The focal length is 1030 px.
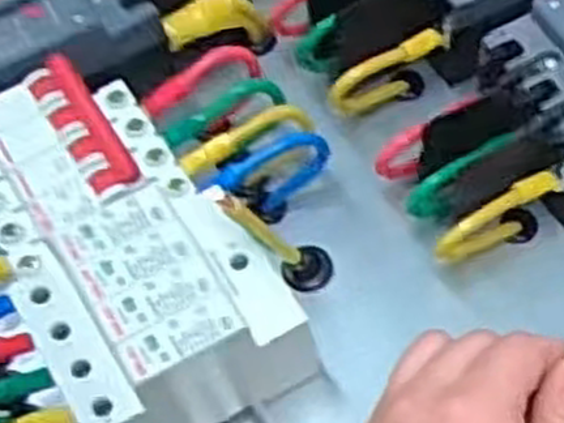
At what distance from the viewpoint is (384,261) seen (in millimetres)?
467

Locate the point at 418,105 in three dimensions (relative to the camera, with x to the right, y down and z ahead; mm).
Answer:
(66, -51, 498)

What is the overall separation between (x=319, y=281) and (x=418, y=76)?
11.7 cm

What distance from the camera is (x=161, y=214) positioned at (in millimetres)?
391

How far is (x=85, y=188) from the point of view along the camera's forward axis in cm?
40.4

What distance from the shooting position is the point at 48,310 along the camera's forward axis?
0.40 meters

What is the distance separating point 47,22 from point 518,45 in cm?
19.9

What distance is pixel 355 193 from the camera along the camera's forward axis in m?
0.48

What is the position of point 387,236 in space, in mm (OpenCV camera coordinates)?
(49, 12, 473)

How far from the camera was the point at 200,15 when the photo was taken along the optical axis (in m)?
0.50

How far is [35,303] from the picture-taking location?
1.307 ft

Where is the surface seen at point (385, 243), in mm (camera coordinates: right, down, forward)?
(48, 15, 471)

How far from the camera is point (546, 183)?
16.91 inches

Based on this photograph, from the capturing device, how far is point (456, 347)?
380 millimetres
